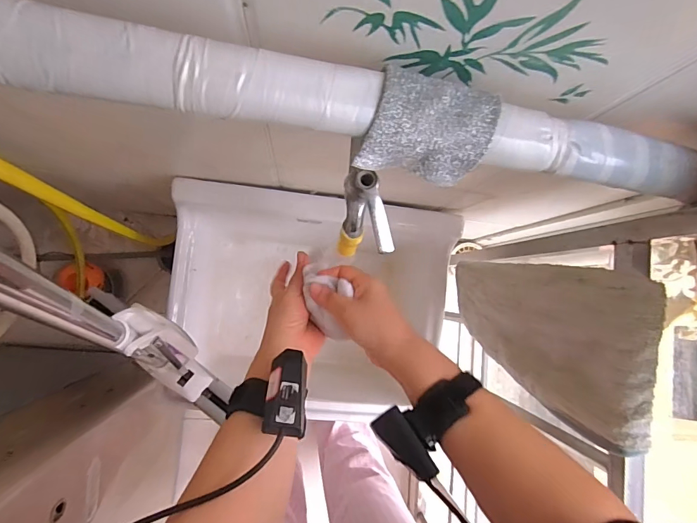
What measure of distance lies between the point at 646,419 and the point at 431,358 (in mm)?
249

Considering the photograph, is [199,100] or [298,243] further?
[298,243]

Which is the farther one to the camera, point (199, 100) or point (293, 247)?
point (293, 247)

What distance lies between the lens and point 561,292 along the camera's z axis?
521mm

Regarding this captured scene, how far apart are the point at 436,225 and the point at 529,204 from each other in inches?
13.66

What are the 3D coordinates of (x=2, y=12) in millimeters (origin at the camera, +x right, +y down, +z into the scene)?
(-178, -128, 210)

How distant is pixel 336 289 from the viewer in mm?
441

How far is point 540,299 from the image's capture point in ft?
1.850

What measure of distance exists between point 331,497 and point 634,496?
2.069 ft

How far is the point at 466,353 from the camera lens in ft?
3.748

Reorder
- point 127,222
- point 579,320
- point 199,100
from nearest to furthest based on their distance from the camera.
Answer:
point 199,100, point 579,320, point 127,222

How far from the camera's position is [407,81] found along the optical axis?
0.272 metres

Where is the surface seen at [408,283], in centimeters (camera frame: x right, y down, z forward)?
(12.2, 4.6, 83.0)

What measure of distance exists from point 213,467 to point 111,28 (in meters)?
0.309

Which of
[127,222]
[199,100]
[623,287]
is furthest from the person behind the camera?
[127,222]

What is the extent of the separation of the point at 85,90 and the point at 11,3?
1.92 inches

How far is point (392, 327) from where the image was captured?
0.402 metres

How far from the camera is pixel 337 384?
1502 millimetres

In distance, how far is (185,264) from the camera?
77.7cm

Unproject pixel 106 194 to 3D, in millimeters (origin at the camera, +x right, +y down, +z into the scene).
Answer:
(-541, -149, 913)

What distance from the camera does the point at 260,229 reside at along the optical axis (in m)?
0.994

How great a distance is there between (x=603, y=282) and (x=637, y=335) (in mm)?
63

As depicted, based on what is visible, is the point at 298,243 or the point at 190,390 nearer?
the point at 190,390
